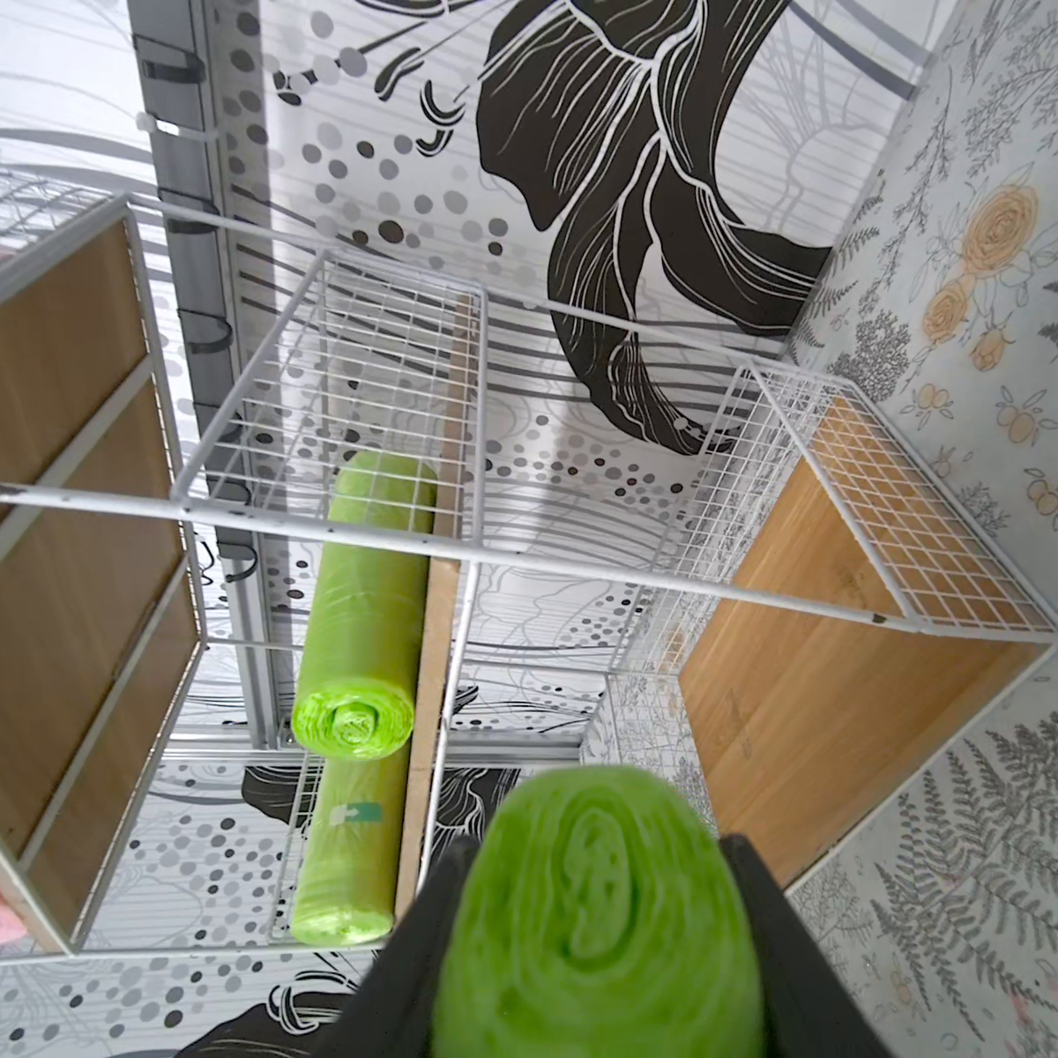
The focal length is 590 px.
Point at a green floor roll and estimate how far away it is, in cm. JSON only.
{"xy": [598, 957], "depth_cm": 7.2}
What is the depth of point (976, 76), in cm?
31.5
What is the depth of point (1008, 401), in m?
0.280
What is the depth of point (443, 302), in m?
0.451
